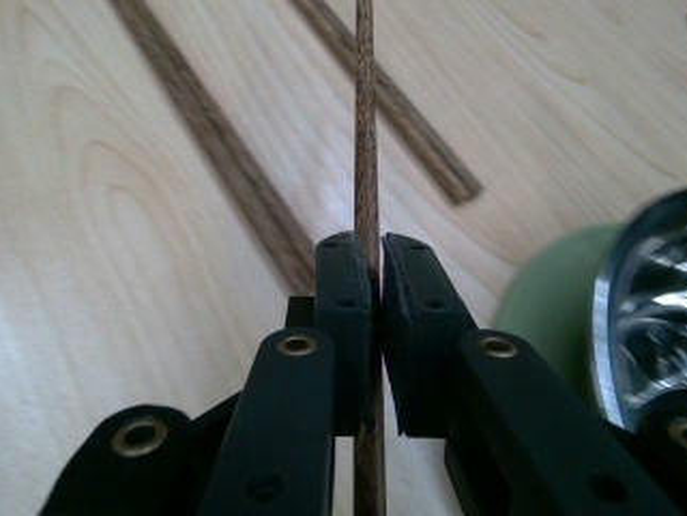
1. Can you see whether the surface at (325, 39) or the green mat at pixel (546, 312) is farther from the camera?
It's the surface at (325, 39).
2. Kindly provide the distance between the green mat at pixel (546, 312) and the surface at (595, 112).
It comes to 12.0 centimeters.
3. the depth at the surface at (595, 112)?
It's about 23.4 centimeters away.
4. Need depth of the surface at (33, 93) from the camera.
Around 17.6 centimeters.
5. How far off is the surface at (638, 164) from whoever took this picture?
It's roughly 22.5 centimeters from the lens.
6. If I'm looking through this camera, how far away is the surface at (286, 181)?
Looks like 18.2 centimeters.
